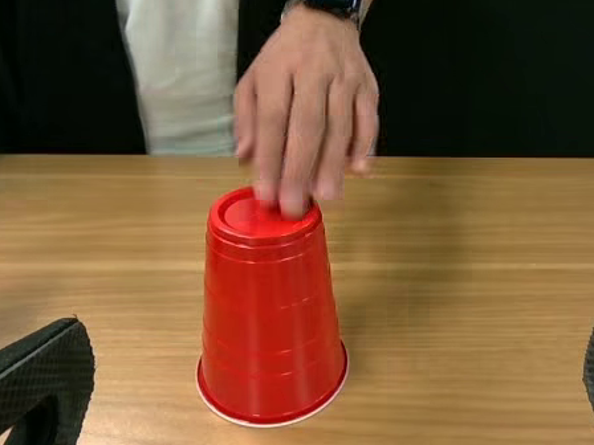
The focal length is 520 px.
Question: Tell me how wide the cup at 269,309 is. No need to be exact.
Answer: roughly 8 cm

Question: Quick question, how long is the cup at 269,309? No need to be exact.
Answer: roughly 12 cm

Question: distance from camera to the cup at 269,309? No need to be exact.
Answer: roughly 27 cm

